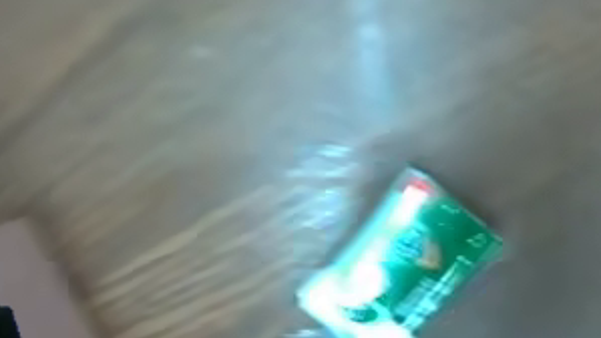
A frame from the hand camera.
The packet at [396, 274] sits 12in from the camera.
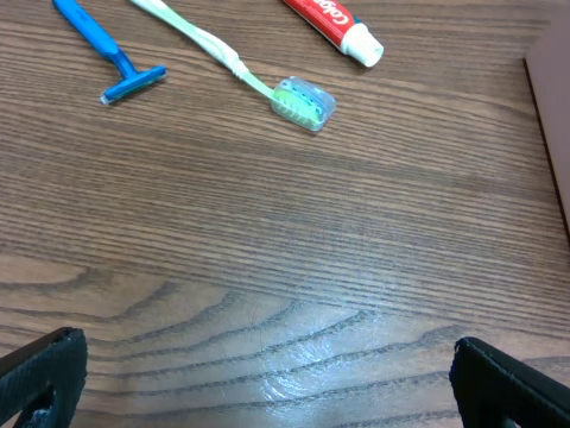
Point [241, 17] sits 11in from the camera.
